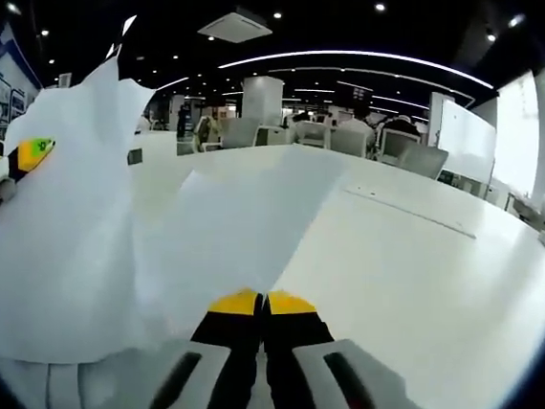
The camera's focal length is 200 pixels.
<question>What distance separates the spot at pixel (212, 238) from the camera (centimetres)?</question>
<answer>The spot at pixel (212, 238) is at a depth of 18.4 cm.</answer>
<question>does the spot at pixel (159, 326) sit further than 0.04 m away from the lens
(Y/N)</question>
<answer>Y.</answer>
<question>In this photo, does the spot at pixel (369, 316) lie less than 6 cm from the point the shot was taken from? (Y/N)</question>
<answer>N.</answer>
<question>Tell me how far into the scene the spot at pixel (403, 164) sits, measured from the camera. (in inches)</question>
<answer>Measured from the camera, the spot at pixel (403, 164) is 40.0 in away.</answer>
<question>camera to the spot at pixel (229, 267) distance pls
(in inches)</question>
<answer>The spot at pixel (229, 267) is at a depth of 5.9 in.</answer>
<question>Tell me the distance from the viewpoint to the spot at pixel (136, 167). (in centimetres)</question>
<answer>From the viewpoint of this photo, the spot at pixel (136, 167) is 42.0 cm away.</answer>
